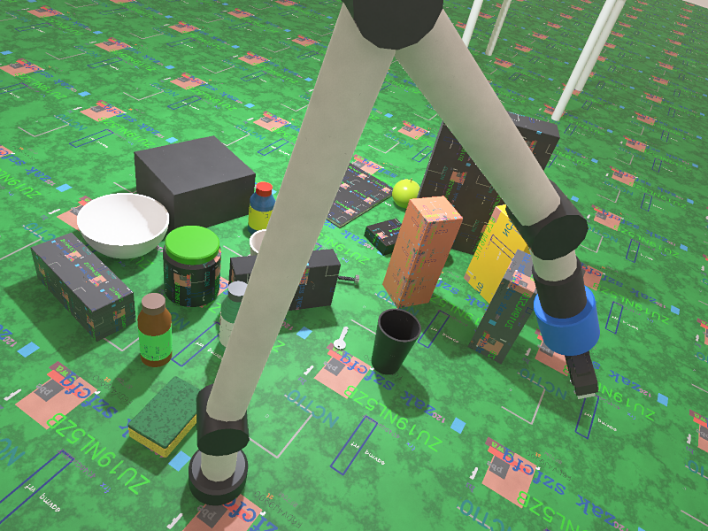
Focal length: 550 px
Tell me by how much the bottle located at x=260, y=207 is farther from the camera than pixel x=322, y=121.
65.3 cm

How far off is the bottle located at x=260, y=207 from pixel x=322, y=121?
67.0 cm

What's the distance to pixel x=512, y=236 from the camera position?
96.4 cm

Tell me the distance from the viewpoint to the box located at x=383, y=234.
110.5 cm

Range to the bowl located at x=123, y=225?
99.6 cm

